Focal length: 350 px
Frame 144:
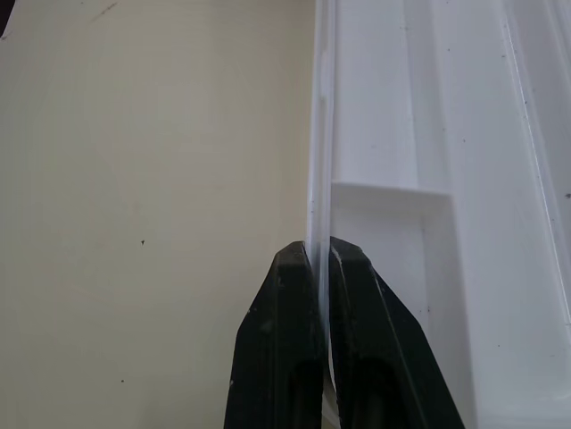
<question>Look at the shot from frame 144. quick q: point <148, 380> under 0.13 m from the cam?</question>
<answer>yes</answer>
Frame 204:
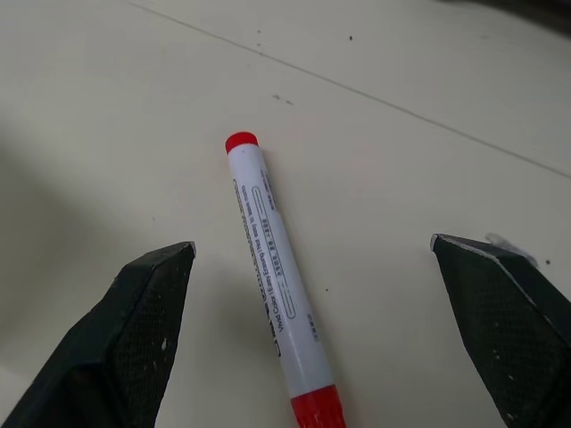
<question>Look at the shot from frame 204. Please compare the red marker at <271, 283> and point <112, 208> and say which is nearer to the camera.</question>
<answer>the red marker at <271, 283></answer>
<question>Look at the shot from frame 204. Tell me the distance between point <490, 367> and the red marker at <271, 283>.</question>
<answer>0.065 m</answer>
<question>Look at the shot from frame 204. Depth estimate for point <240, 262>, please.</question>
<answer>0.132 m</answer>
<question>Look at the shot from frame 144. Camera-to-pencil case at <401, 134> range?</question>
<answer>0.124 m</answer>
